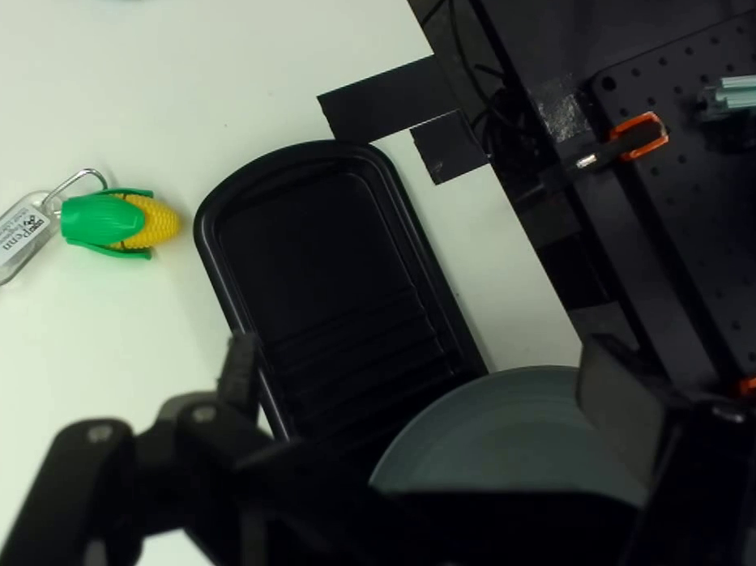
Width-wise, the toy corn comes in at 4.7 centimetres.
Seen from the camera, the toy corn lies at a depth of 38.6 centimetres.
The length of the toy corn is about 7.5 centimetres.
